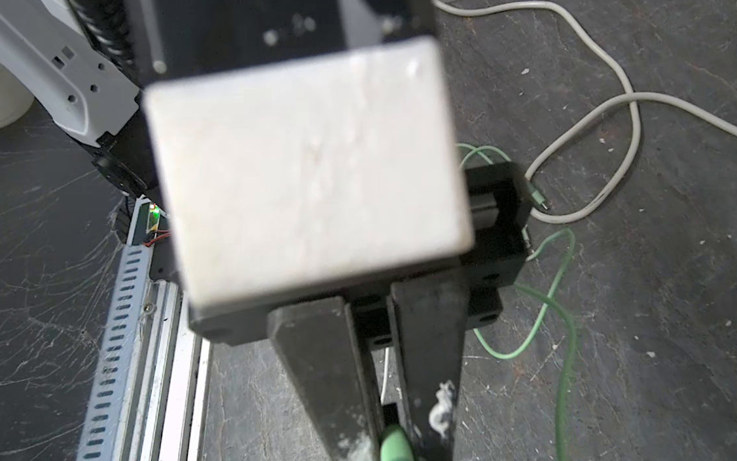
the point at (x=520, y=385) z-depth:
359 mm
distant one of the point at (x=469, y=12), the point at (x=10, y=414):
The point at (x=469, y=12)
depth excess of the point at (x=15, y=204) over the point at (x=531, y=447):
316 mm
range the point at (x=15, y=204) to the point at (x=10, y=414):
279 mm
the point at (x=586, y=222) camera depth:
408 mm
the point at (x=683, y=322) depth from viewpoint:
342 mm
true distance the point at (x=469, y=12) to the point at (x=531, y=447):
504 mm
